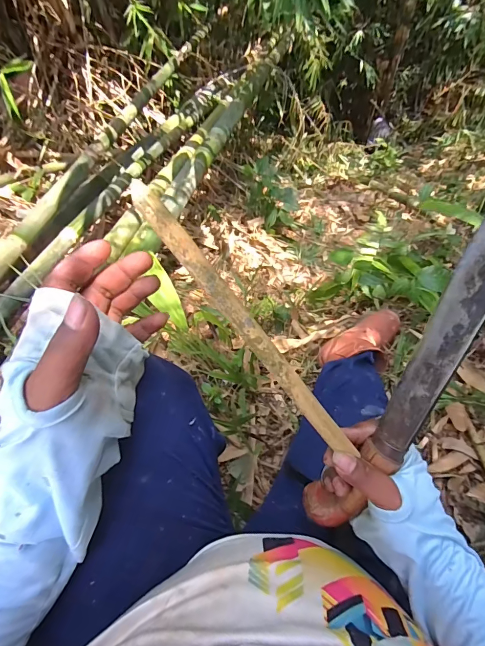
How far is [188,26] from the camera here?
2273 millimetres

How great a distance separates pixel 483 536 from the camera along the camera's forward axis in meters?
0.606

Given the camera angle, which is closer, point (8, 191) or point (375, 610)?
point (375, 610)

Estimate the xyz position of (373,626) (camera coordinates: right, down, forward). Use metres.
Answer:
(0.091, 0.210, 0.255)

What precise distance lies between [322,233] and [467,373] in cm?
164.4

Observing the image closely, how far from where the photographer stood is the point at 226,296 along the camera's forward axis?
0.259 metres

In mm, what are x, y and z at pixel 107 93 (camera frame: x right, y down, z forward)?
(-829, -1416, 2273)

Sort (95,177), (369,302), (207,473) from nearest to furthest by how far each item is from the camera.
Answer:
(207,473)
(369,302)
(95,177)

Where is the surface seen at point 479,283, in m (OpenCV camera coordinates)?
(0.173, -0.029, 0.269)

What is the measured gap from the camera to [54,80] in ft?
6.882

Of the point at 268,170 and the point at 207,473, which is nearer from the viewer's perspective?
the point at 207,473

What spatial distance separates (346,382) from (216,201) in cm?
195.5

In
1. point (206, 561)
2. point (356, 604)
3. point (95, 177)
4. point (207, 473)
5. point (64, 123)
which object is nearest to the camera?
point (356, 604)

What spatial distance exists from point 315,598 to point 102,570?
165 mm

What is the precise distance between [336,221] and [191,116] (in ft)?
3.714

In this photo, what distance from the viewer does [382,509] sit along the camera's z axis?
1.006 feet

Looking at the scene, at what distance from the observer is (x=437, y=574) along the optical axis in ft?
0.983

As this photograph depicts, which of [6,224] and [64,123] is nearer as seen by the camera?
[6,224]

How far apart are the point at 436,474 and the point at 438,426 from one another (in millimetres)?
123

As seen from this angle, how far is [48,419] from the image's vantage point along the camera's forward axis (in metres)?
0.192

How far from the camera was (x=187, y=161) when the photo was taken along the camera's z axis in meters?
1.481

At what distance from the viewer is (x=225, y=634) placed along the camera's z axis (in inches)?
9.42

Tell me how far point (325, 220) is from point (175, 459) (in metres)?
2.371
